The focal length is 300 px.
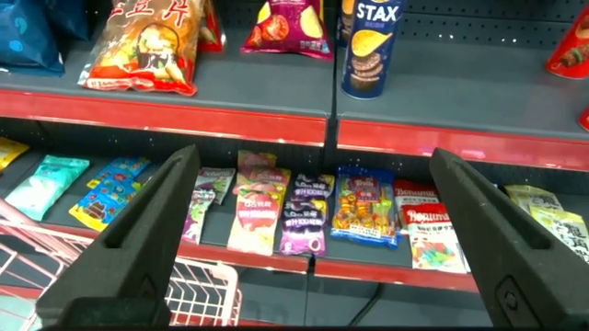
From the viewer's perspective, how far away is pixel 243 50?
564mm

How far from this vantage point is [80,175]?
87.5 cm

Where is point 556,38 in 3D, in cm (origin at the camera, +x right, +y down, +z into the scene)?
(50.9, -25.9, 59.7)

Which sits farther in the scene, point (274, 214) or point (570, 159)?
point (274, 214)

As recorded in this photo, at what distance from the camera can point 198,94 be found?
1.470 feet

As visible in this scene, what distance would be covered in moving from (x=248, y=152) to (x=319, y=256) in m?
0.37

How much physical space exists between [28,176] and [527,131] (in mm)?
1237

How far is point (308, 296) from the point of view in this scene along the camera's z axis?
106.1 cm

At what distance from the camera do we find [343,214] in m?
0.76

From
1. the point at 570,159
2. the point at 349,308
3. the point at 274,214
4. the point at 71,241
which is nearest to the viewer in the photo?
the point at 570,159

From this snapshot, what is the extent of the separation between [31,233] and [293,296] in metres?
0.77

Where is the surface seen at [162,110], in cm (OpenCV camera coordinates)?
(-19.2, -8.6, 43.6)

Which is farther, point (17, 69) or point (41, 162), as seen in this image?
point (41, 162)

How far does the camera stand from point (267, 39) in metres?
0.53

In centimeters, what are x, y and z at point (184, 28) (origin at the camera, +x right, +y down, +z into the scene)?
(-17.0, -21.7, 46.0)

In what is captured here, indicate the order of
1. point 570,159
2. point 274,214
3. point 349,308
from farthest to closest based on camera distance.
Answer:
point 349,308 → point 274,214 → point 570,159

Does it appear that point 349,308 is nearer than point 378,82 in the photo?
No

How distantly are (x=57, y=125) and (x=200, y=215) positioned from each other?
585mm

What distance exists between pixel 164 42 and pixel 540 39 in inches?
27.51

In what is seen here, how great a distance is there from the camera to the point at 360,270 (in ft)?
2.36

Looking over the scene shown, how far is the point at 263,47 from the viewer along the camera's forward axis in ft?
1.81

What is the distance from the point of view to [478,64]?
56.0cm

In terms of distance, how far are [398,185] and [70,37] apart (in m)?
0.83
